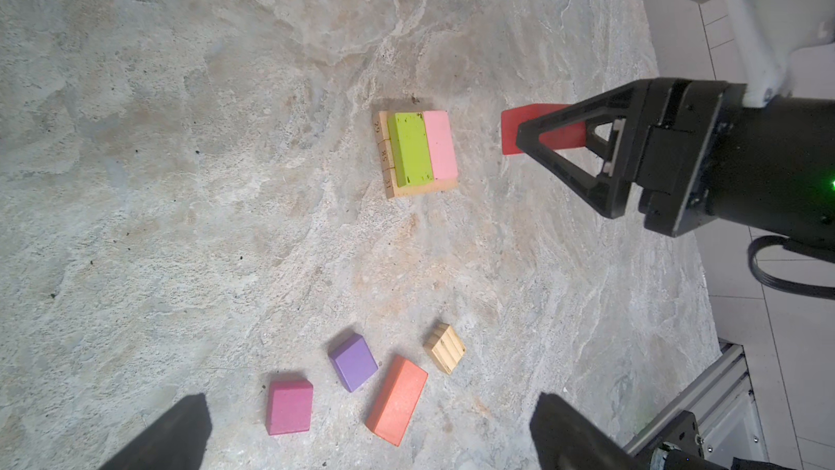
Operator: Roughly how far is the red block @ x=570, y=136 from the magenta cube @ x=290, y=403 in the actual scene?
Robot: 26.6 cm or so.
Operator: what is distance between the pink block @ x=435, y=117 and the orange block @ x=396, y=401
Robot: Roughly 23.5 cm in a straight line.
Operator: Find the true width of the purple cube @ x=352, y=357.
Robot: Roughly 3.0 cm.
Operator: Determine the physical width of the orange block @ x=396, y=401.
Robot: Close to 3.3 cm.
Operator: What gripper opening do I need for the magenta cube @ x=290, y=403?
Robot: Looks like 3.1 cm.
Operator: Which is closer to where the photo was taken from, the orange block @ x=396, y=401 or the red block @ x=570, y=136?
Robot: The red block sits closer.
